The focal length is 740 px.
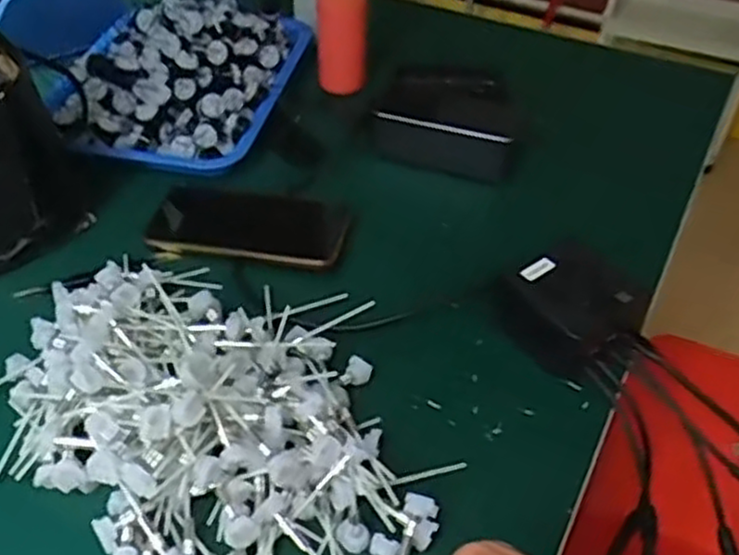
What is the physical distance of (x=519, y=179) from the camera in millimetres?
711

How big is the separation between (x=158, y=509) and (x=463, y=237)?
1.456ft

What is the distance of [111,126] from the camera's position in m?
0.67

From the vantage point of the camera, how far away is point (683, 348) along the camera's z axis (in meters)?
0.95

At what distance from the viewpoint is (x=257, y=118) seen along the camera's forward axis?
70.3cm

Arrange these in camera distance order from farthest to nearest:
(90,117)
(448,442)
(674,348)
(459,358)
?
(674,348) → (90,117) → (459,358) → (448,442)

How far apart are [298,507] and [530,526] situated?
0.469 feet

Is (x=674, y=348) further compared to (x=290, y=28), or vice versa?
(x=674, y=348)

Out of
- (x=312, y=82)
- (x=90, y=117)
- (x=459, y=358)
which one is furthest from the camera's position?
(x=312, y=82)

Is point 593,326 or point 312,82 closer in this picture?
point 593,326

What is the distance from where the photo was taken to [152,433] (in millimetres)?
406

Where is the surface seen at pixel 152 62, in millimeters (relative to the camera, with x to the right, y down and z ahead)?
(-201, -199, 678)

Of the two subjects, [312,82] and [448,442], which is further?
[312,82]

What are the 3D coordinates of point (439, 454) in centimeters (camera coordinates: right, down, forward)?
(4.6, 11.5, 48.3)

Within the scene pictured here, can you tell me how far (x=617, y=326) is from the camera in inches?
20.45

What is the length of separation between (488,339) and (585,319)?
7.5 centimetres

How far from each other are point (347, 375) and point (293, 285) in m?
0.11

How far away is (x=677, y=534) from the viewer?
740 millimetres

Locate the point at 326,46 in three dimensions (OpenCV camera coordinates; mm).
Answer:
(-44, -238, 762)

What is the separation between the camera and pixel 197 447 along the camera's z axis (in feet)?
1.44

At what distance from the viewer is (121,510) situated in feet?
1.43

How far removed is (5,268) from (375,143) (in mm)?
338

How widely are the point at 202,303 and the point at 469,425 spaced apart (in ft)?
0.68
